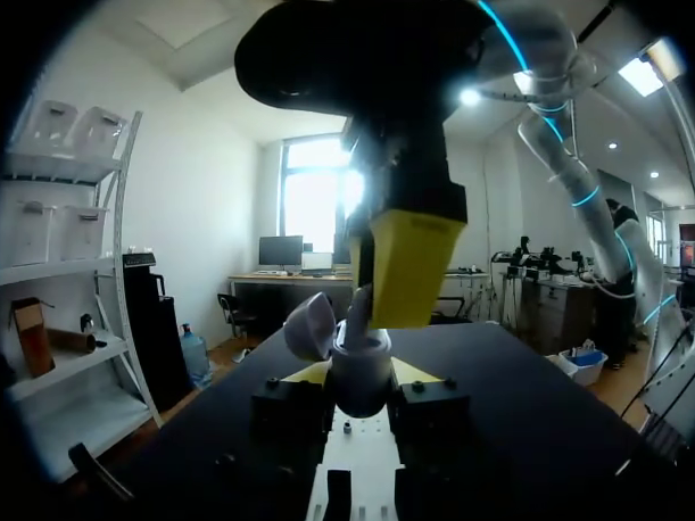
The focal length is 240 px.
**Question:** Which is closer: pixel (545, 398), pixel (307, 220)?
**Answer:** Pixel (545, 398).

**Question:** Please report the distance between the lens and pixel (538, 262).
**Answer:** 1.46 meters.

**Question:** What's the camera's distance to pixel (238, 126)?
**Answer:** 2.25 meters.

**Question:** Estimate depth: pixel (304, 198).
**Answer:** 2.82 meters.

